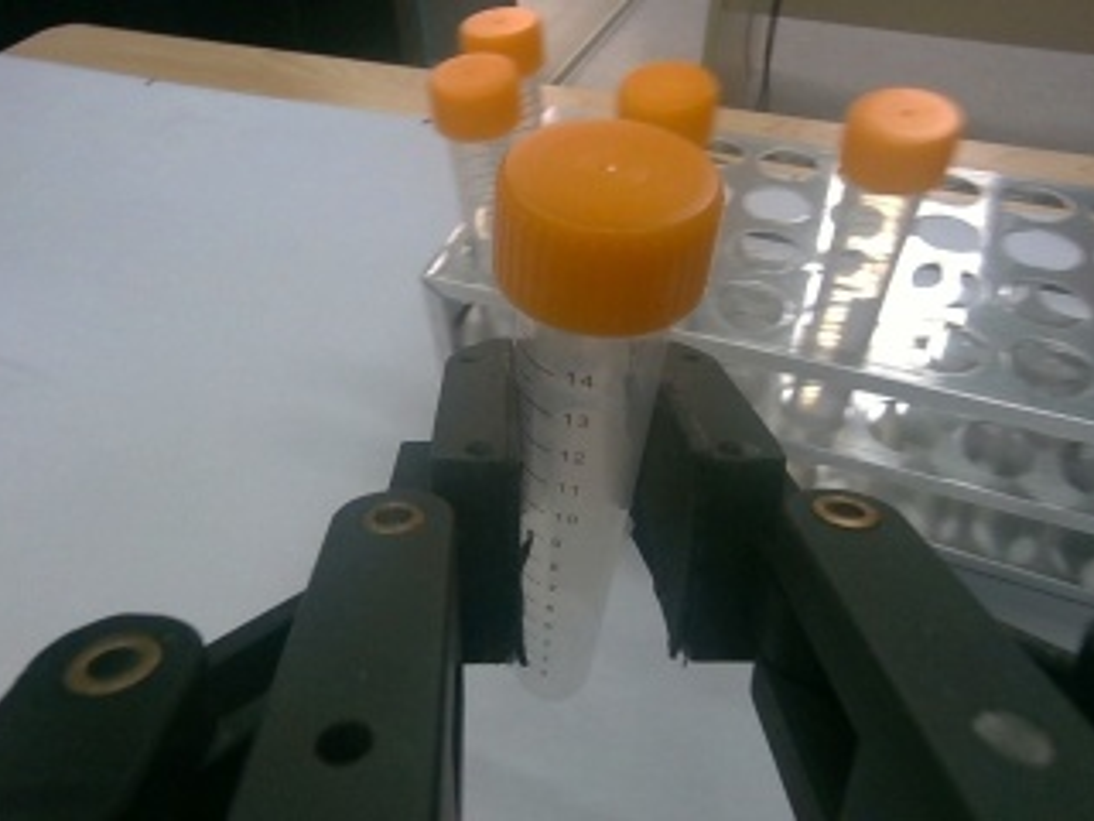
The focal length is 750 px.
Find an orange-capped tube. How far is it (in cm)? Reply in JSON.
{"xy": [664, 90], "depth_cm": 14.9}
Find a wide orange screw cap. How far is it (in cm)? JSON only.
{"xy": [476, 76], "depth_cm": 16.4}
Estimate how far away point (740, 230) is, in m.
0.211
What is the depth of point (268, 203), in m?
0.370
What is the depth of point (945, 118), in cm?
13.7
